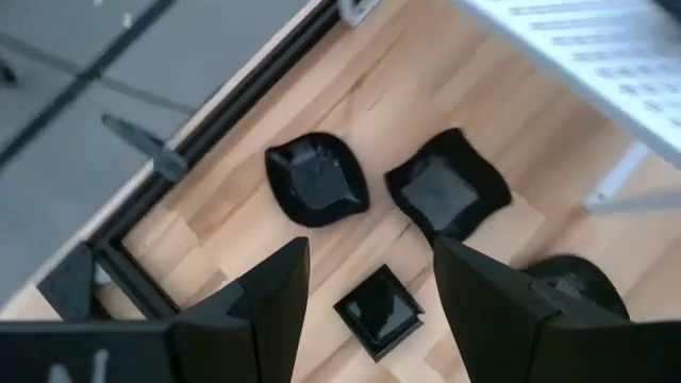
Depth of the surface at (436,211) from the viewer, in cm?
30.9 centimeters.

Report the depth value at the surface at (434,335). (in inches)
12.3 inches.

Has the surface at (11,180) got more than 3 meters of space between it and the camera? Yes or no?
No.

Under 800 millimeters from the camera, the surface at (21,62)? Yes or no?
No.

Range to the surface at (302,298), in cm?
9.4 centimeters.

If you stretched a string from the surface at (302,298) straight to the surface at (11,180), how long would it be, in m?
1.679 meters.

